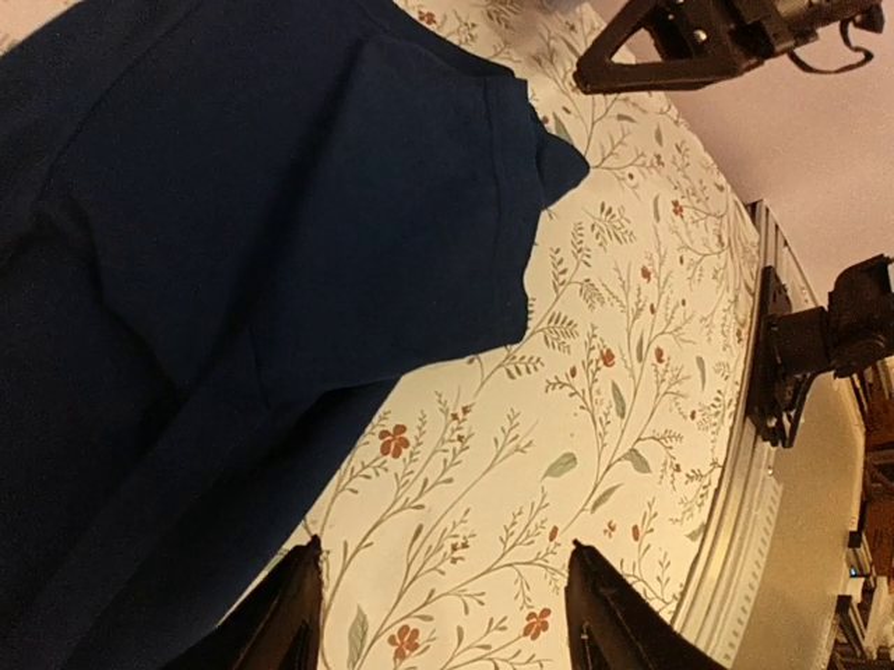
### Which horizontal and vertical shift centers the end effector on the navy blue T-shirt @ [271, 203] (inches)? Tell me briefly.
2.7 in left and 2.2 in up, then it's aligned.

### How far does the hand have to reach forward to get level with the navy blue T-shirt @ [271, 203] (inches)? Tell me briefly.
4.7 in in the pointing direction.

